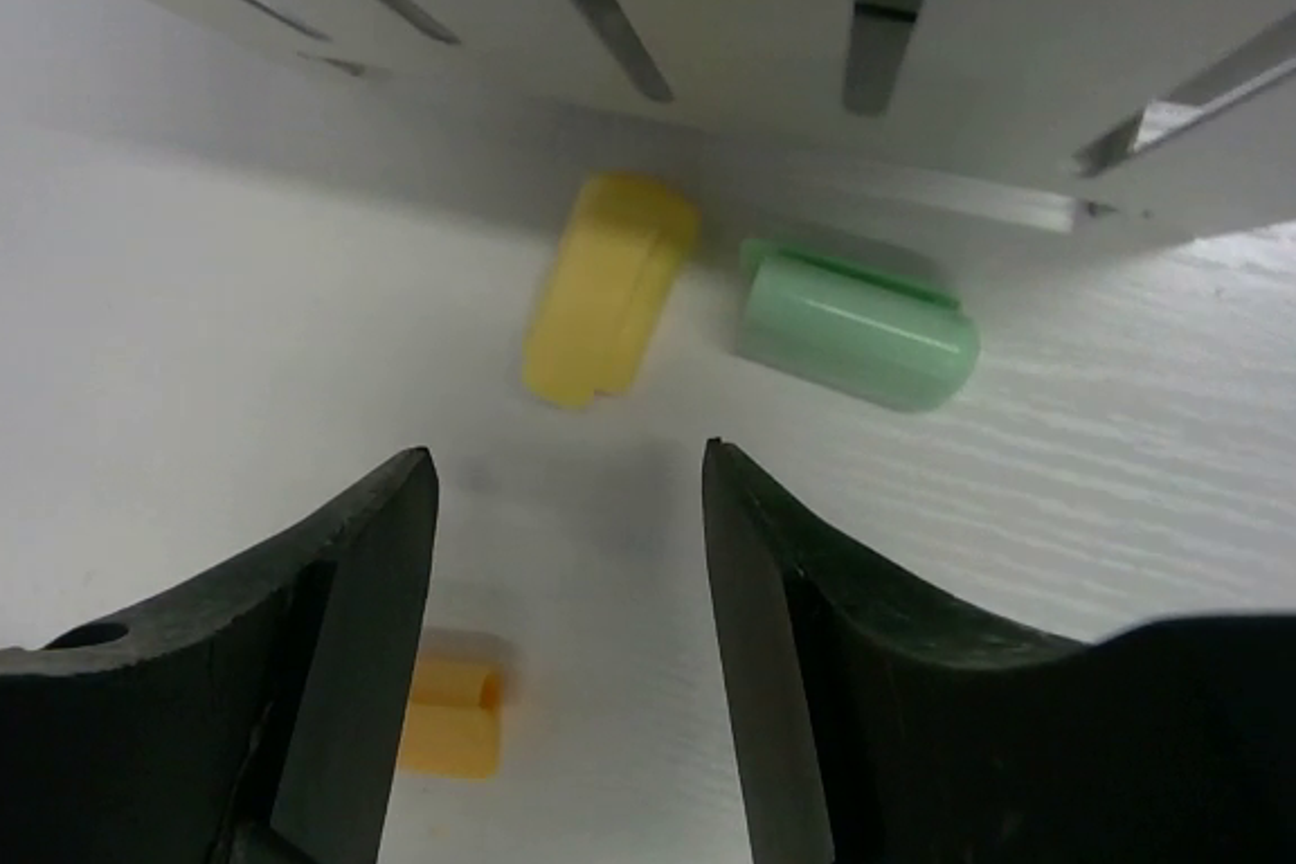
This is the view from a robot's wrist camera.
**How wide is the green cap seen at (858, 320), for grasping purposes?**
~0.9 inches

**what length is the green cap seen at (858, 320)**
~1.6 inches

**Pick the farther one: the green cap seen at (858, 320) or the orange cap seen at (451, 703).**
the orange cap

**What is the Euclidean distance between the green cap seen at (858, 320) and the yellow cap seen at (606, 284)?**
~1.8 inches

